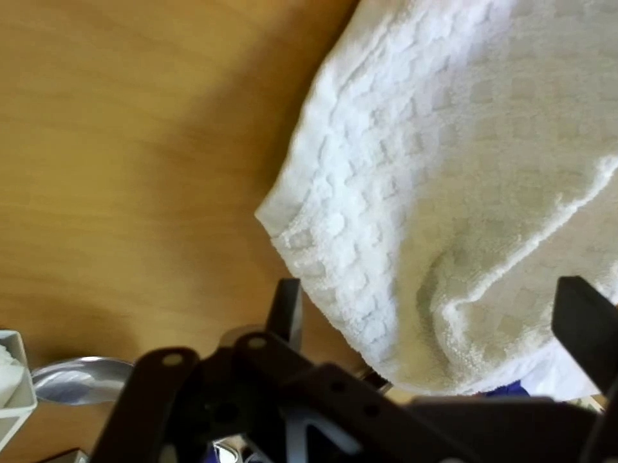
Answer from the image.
**Question:** camera to the white waffle-textured cloth @ [481, 148] distance pls
1: 15.6 inches 2: 9.2 inches 3: 26.6 inches
**Answer:** 2: 9.2 inches

**Question:** Camera-to-point [544, 146] range?
1: 8.7 inches 2: 5.1 inches
**Answer:** 1: 8.7 inches

**Question:** Next: point [421, 62] or point [52, 394], which is closer to the camera?
1: point [421, 62] 2: point [52, 394]
**Answer:** 1: point [421, 62]

**Question:** If I'm looking through this camera, how far away is point [594, 139]?
1: 8.2 inches 2: 4.2 inches
**Answer:** 1: 8.2 inches

**Question:** Point [496, 88] is how far from the camera?
1: 14.1 inches 2: 8.4 inches
**Answer:** 2: 8.4 inches

